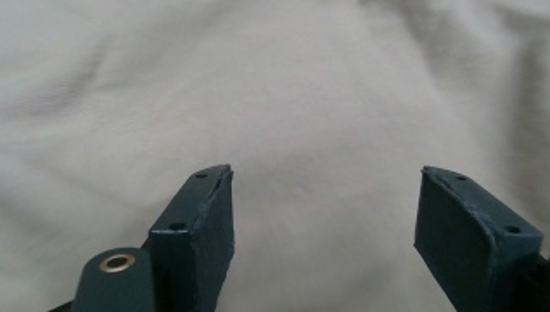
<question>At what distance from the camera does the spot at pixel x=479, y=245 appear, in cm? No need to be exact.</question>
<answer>It's about 7 cm away.</answer>
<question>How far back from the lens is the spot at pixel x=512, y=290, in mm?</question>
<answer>That's 70 mm.</answer>
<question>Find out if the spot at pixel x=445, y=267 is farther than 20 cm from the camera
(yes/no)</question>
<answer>No</answer>
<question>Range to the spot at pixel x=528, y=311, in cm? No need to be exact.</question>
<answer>I'd say 7 cm.</answer>
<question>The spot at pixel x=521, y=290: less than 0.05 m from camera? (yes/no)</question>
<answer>No</answer>
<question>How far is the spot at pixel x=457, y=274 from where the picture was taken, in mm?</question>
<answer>About 82 mm.</answer>
